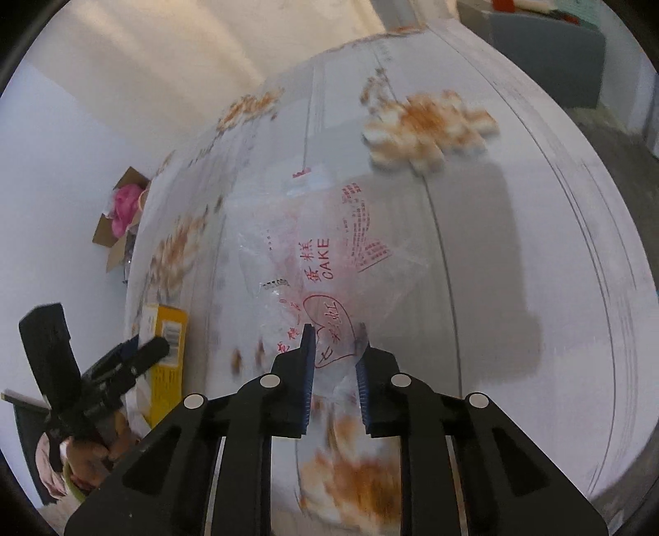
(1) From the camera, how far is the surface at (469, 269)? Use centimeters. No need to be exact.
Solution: 12cm
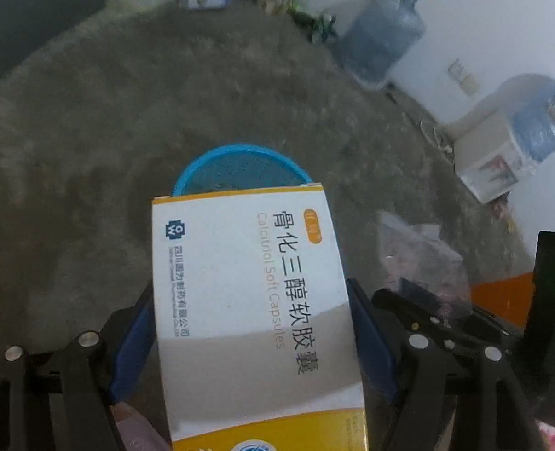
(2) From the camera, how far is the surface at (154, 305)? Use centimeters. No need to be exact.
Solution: 9cm
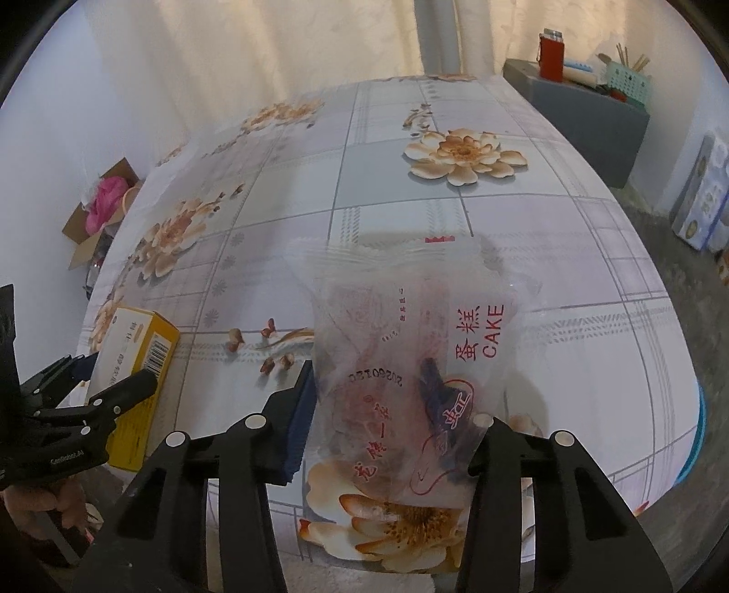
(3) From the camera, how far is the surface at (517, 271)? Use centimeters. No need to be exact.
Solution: 15cm
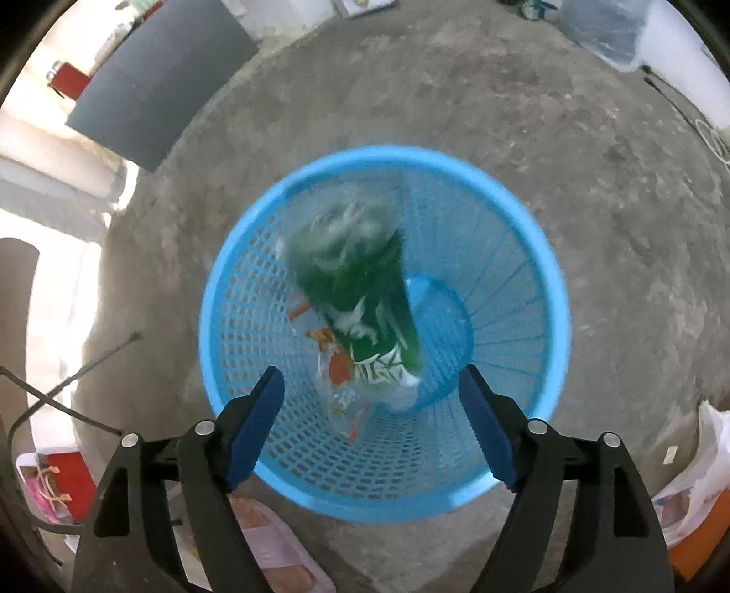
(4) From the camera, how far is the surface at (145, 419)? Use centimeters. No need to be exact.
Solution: 43cm
